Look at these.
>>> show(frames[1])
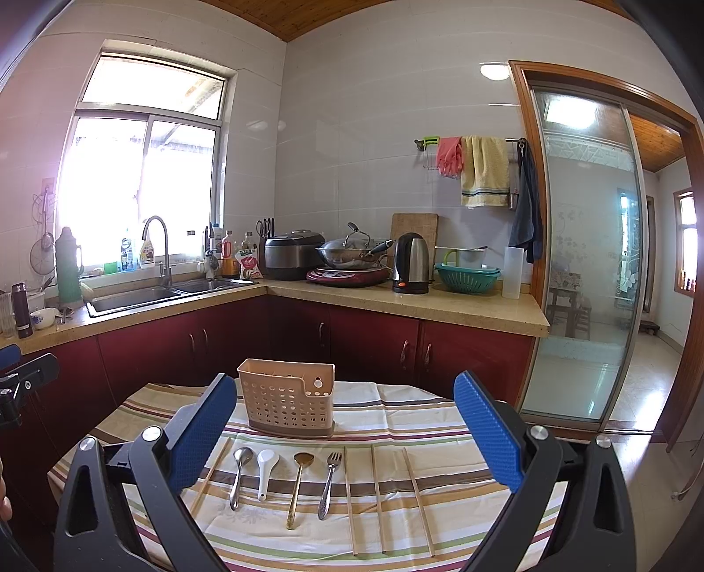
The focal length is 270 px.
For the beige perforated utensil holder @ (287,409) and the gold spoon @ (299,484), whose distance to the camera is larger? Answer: It's the beige perforated utensil holder.
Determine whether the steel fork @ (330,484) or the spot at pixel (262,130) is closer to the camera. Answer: Looks like the steel fork @ (330,484).
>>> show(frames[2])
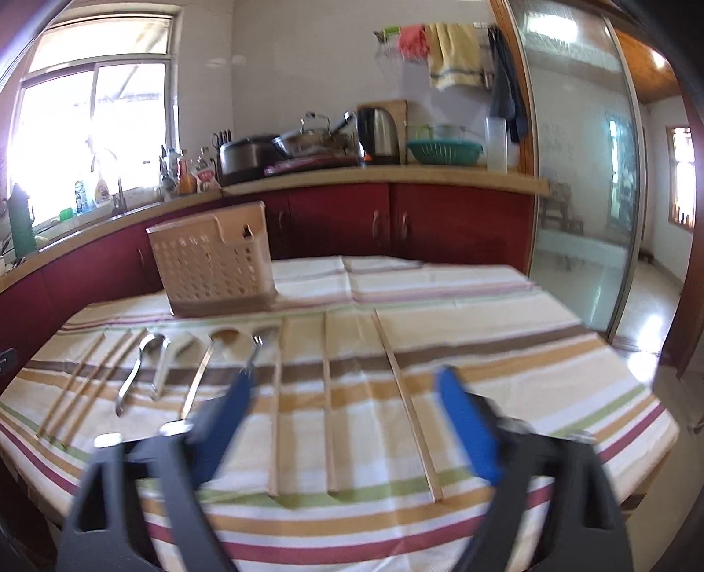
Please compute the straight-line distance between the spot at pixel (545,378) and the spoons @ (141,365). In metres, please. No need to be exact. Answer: Looks like 0.46 meters.
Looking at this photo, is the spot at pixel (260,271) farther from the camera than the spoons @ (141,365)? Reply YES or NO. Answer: YES.
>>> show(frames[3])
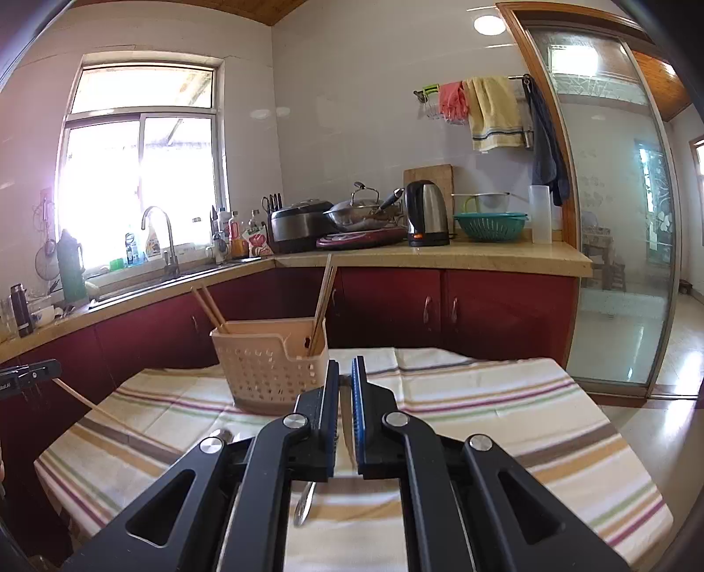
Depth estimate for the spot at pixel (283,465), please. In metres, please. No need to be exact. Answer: 0.06 meters or so.
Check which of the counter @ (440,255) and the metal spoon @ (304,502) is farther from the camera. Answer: Probably the counter.
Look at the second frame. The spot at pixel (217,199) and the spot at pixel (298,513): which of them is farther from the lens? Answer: My answer is the spot at pixel (217,199).
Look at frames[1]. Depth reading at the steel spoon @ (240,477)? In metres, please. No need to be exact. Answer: That's 0.37 meters.
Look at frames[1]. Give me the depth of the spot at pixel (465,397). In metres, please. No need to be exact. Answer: It's roughly 0.11 meters from the lens.
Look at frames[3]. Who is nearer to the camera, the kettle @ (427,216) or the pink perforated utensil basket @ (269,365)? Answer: The pink perforated utensil basket, it seems.
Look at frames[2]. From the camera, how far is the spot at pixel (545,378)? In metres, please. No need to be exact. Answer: That's 0.21 meters.
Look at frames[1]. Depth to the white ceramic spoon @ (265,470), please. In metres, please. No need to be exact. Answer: 0.39 meters.
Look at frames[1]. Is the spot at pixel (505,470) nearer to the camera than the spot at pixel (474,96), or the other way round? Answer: I'd say the spot at pixel (505,470).
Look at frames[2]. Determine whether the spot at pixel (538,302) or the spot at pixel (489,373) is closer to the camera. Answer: Pretty sure it's the spot at pixel (489,373).
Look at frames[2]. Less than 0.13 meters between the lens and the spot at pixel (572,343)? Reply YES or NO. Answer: NO.
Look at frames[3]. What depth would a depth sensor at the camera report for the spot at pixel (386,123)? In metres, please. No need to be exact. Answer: That's 1.20 meters.
